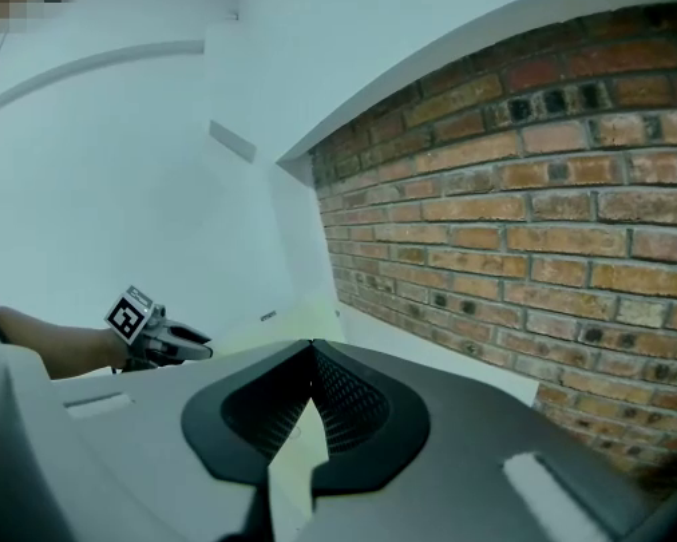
From where the picture was taken, the spot at pixel (373, 149) is about fifty-two centimetres away.
Measured from the camera, the spot at pixel (415, 159) is forty-four centimetres away.
In camera coordinates, the spot at pixel (332, 171) has a depth of sixty-nine centimetres.
